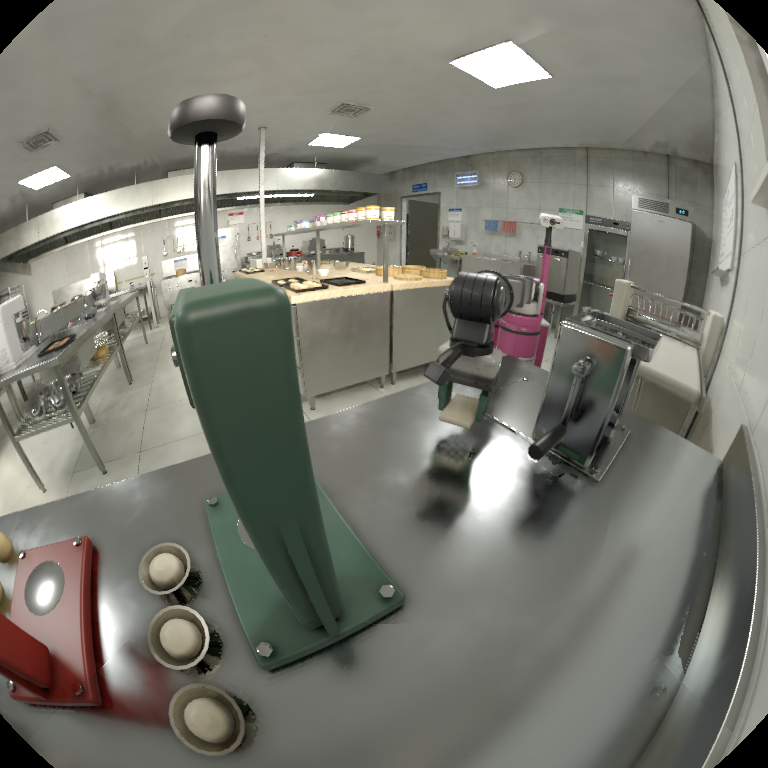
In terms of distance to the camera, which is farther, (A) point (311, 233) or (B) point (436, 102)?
(A) point (311, 233)

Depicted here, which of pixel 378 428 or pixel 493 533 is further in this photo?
pixel 378 428

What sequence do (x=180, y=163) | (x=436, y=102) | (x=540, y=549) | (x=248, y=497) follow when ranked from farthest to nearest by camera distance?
(x=180, y=163)
(x=436, y=102)
(x=540, y=549)
(x=248, y=497)

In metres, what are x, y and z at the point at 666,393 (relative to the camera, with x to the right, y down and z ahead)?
(1.347, 0.045, 1.013)

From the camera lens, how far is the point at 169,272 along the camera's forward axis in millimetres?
4828

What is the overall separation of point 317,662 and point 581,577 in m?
0.299

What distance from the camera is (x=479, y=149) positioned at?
391.3 centimetres

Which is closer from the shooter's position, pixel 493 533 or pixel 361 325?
pixel 493 533

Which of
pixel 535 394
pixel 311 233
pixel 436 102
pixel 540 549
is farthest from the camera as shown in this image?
pixel 311 233

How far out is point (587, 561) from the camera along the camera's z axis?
270 millimetres

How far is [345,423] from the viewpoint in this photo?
54.7 cm

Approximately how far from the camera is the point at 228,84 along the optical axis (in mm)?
1568

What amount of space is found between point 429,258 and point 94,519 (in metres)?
7.877

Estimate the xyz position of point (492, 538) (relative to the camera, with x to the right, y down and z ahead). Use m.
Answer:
(0.132, 0.188, 0.323)

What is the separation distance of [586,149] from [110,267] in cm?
842.7

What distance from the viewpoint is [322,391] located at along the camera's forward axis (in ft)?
6.658

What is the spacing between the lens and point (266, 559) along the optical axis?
14.2cm

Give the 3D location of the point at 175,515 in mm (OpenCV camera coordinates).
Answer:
(-290, 183, 328)

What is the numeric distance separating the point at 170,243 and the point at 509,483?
6.841 m

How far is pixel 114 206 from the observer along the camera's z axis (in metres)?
2.774

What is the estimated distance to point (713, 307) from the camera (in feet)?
4.093

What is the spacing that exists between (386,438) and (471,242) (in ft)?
18.011

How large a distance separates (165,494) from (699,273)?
15.480ft
